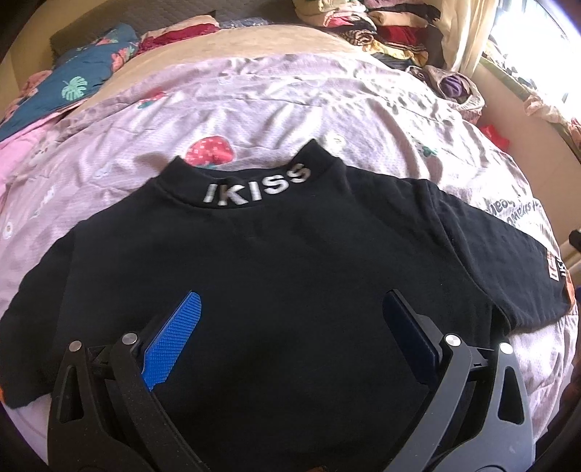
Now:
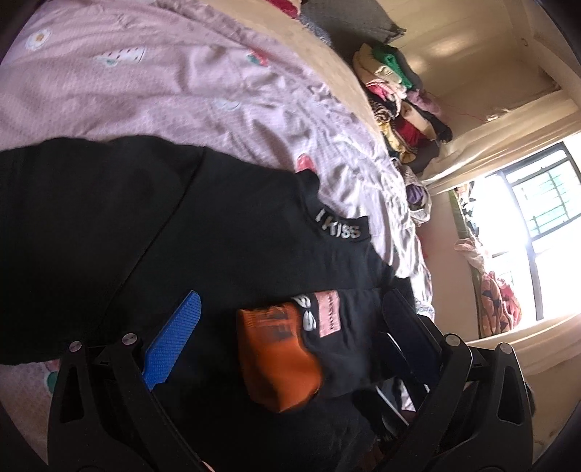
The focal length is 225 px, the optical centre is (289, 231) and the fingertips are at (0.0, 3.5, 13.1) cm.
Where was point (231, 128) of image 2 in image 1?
[109, 185]
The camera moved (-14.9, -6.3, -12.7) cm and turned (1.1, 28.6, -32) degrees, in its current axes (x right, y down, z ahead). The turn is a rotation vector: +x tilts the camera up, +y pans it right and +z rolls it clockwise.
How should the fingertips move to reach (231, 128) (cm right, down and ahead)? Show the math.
Same point in image 1: (109, 185)
Lens distortion: too large to triangulate
Estimated depth ≈ 21.4 cm
Right of the camera ≈ -6.1 cm
Down from the camera ≈ -10.9 cm
From the fingertips = (right, down, depth) − fingertips = (-6.1, -10.9, 21.4) − (0.0, 3.5, 13.1) = (-6.1, -14.4, 8.3) cm
Between the fingers? no
